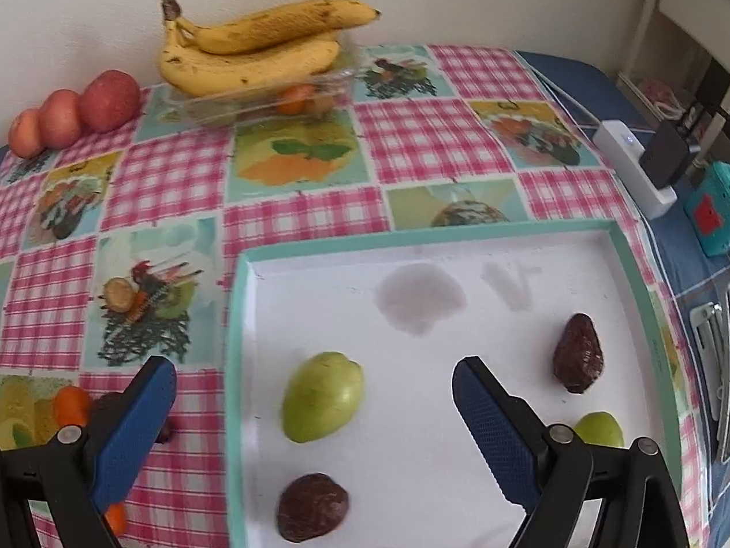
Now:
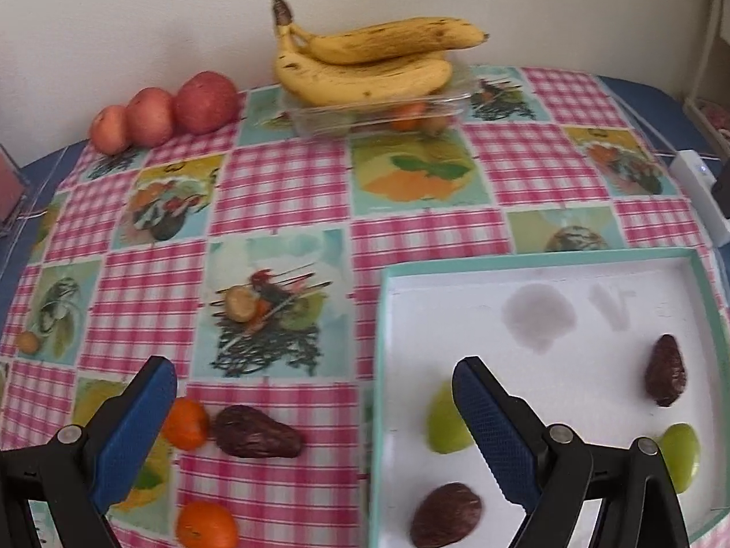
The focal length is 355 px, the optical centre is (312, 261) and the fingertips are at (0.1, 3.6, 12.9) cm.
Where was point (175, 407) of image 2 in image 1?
[61, 395]
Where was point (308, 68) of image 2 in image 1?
[189, 60]
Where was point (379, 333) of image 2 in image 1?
[233, 319]
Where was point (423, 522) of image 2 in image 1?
[285, 513]
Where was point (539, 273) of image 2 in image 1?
[418, 251]
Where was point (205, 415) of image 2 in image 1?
[90, 402]
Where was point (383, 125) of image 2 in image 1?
[268, 110]
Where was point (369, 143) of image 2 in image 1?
[255, 130]
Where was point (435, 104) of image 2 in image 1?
[320, 86]
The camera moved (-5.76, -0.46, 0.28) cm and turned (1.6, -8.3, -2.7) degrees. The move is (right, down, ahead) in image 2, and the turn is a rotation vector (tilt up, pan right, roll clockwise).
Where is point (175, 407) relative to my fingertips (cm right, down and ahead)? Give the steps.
In image 1: (61, 395)
Lens distortion: too large to triangulate
Depth ≈ 20.0 cm
Right of the camera ≈ -8.7 cm
Down from the camera ≈ 9.3 cm
Offset = (right, down, depth) - fingertips = (-8.7, 9.3, 20.0) - (0.1, 3.6, 12.9) = (-8.8, 5.7, 7.1) cm
Would closing now pinch that exact spot? no
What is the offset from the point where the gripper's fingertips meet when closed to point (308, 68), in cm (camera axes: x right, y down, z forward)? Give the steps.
In image 1: (189, 60)
Lens distortion: too large to triangulate
Depth ≈ 28.3 cm
Right of the camera ≈ -0.4 cm
Down from the camera ≈ -17.2 cm
Offset = (right, down, depth) - fingertips = (-0.4, -17.2, 28.3) - (0.1, 3.6, 12.9) = (-0.5, -20.8, 15.4) cm
Would closing now pinch that exact spot? no
